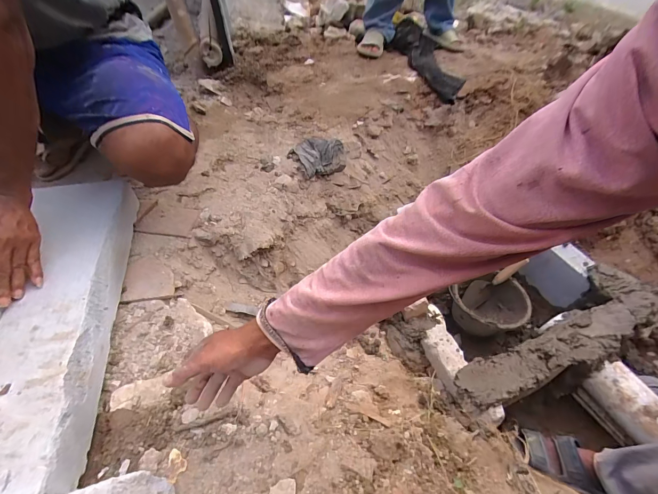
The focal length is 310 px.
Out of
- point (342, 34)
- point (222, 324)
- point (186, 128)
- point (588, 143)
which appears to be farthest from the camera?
point (342, 34)

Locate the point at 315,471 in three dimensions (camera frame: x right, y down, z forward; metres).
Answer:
(-0.020, 0.333, 0.466)

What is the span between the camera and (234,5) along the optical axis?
1875 mm

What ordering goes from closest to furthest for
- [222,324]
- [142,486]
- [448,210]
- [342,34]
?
[448,210] < [142,486] < [222,324] < [342,34]

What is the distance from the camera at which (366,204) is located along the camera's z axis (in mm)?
1061

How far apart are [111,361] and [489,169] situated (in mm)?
632

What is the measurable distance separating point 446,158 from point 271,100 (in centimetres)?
69.2

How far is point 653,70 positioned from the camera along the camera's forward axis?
167mm

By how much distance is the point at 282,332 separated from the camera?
0.36m

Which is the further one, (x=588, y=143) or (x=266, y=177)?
(x=266, y=177)

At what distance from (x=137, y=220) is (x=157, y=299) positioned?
9.76 inches

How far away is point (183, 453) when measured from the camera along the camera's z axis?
451 millimetres

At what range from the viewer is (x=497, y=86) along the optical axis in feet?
4.25

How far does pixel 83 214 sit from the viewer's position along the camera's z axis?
0.66 m

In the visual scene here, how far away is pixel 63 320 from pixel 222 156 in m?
0.62

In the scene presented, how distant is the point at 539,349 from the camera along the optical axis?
31.23 inches

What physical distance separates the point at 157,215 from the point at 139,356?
0.36m

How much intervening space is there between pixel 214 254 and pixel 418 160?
84.5cm

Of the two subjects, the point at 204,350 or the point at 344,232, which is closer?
the point at 204,350

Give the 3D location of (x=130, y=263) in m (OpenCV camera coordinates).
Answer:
(-0.427, 0.036, 0.677)

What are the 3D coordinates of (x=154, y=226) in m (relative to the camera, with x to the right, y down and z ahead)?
(-0.412, -0.049, 0.744)

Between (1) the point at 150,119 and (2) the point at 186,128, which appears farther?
(2) the point at 186,128

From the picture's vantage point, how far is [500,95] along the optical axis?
127.1cm
